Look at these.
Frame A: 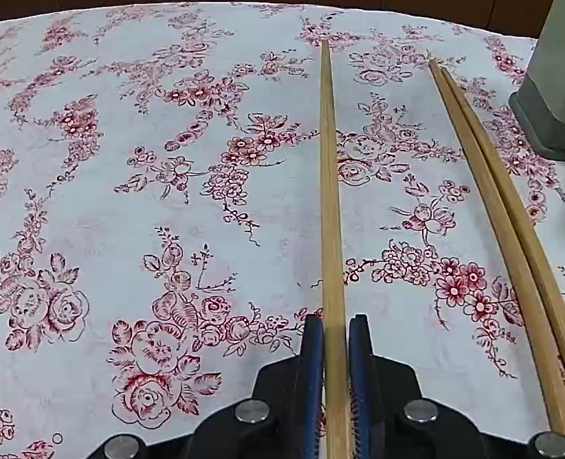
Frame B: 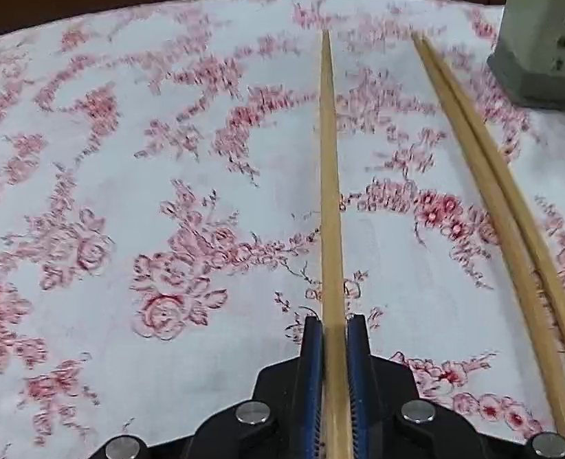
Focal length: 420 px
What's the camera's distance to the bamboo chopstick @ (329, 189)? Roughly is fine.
16 centimetres
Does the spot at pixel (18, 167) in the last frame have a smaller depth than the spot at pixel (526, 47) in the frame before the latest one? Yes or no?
yes
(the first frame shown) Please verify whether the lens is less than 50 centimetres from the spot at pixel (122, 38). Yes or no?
yes
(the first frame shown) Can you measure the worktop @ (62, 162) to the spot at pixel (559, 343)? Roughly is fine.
22 centimetres
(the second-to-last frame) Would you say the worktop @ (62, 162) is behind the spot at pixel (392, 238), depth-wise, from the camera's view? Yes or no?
yes
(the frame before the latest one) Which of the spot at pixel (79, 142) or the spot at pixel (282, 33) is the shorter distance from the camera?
the spot at pixel (79, 142)
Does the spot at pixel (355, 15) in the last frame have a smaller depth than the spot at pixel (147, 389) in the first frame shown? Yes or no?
no
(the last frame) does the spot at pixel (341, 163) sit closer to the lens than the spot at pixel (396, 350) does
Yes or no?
no
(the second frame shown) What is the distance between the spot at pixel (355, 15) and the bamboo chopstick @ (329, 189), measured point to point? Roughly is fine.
18 centimetres
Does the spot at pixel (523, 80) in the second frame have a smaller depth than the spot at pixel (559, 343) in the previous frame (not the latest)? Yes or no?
no
